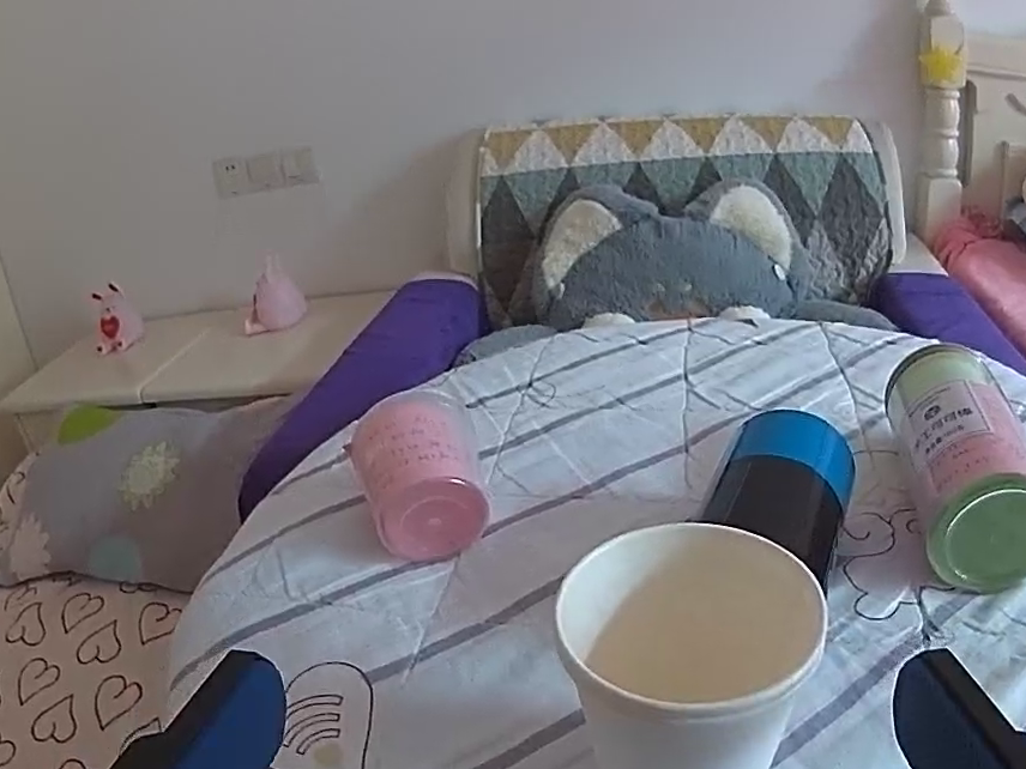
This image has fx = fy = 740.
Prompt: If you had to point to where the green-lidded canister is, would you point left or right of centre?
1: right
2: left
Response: 1

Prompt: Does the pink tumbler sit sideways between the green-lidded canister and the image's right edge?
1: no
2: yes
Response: 1

